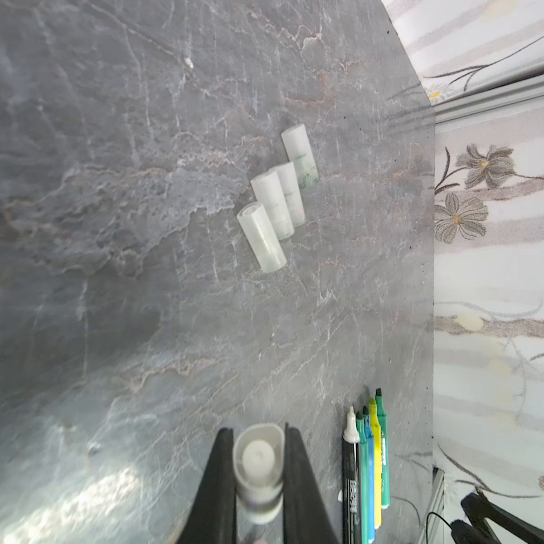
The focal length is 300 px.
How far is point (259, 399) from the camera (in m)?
0.181
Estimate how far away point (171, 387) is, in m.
0.134
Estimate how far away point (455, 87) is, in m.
0.596
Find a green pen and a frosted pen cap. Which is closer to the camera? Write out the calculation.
Green pen: at (378, 393), depth ≈ 32.3 cm
Frosted pen cap: at (257, 450), depth ≈ 8.1 cm
Compare the depths: 8.1 < 32.3
Answer: frosted pen cap
